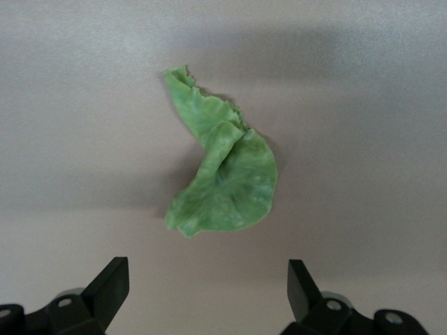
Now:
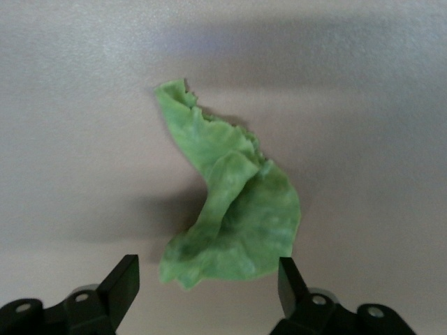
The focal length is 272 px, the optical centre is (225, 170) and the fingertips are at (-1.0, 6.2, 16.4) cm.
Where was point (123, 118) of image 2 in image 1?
[138, 97]
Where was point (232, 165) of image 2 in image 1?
[222, 130]
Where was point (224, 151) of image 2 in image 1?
[217, 121]
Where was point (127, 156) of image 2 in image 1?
[140, 127]
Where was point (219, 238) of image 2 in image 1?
[213, 192]
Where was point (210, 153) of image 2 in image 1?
[206, 123]
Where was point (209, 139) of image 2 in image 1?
[205, 111]
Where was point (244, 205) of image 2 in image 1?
[232, 164]
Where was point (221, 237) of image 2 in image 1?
[214, 192]
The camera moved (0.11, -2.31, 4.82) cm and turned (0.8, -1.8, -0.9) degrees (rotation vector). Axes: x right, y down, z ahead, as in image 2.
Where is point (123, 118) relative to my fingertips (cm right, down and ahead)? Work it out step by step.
Same point in image 1: (138, 97)
Lens distortion: small
Without the rotation = (138, 97) rotated by (-0.8, 1.8, 0.9) degrees = (149, 100)
Shift in x = 149 - 123 = 26 px
Pixels from centre = 149 - 225 = -76 px
Depth = (focal length * move right - pixels from centre * move ahead) / shift = (272 * 0.11 - (-76) * 4.82) / 26 = (29.92 - (-366.32)) / 26 = 396.24 / 26 = 15.2 cm
Right of the camera = (x - centre x) * depth / focal length = (123 - 225) * 15.2 / 272 = -5.7 cm
Down from the camera = (y - centre y) * depth / focal length = (118 - 170) * 15.2 / 272 = -2.9 cm
Offset = (right, down, depth) - fingertips = (-5.7, -2.9, 15.2) - (-1.0, 6.2, 16.4) = (-4.7, -9.1, -1.2) cm
Between the fingers? no
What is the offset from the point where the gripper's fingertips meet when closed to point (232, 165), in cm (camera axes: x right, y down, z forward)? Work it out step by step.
Same point in image 1: (222, 130)
Lens distortion: small
Without the rotation = (222, 130) rotated by (-0.8, 1.8, 0.9) degrees = (231, 134)
Shift in y = 134 - 165 = -31 px
Pixels from centre = 134 - 170 = -36 px
Depth = (focal length * move down - pixels from centre * move ahead) / shift = (272 * (-2.31) - (-36) * 4.82) / (-31) = (-628.32 - (-173.52)) / (-31) = -454.8 / (-31) = 14.7 cm
Right of the camera = (x - centre x) * depth / focal length = (232 - 225) * 14.7 / 272 = 0.4 cm
Down from the camera = (y - centre y) * depth / focal length = (165 - 170) * 14.7 / 272 = -0.3 cm
Offset = (right, down, depth) - fingertips = (0.4, -0.3, 14.7) - (-1.0, 6.2, 16.4) = (1.4, -6.5, -1.7) cm
Between the fingers? no
